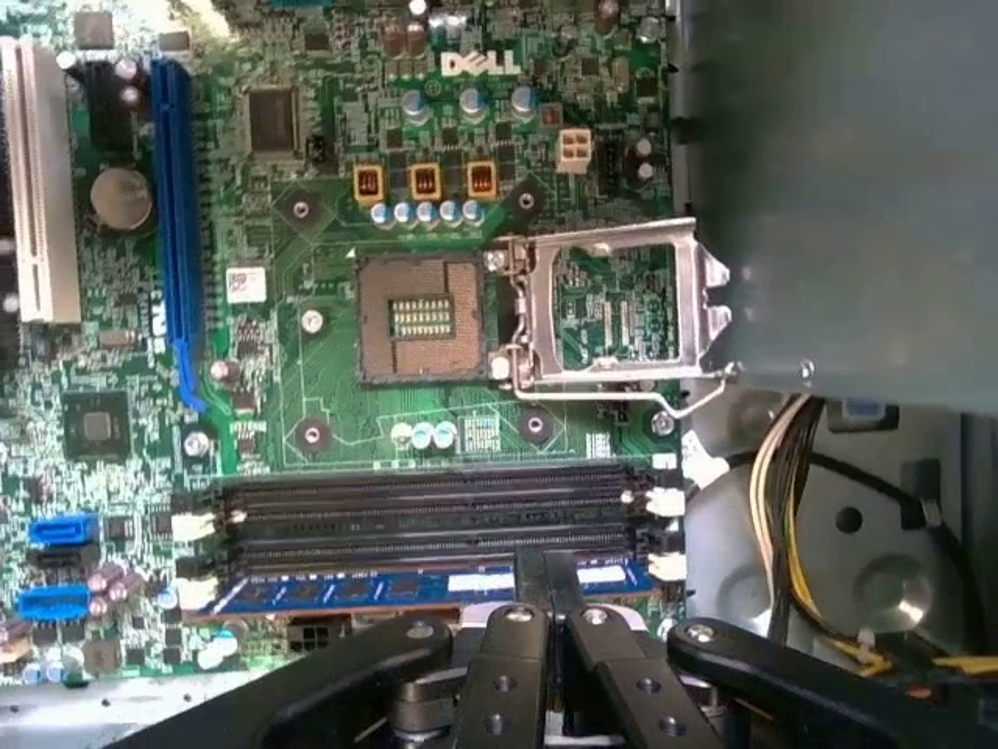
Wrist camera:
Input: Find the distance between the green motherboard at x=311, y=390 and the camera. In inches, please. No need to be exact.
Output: Looks like 8 in.
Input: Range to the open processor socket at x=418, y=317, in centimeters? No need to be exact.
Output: The open processor socket at x=418, y=317 sits about 21 cm away.
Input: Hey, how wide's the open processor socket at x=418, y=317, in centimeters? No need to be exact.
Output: Close to 4 cm.
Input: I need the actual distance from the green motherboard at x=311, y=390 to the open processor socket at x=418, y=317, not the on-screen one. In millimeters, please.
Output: Best guess: 44 mm.
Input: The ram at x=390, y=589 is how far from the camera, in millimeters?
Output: It's 189 mm away.
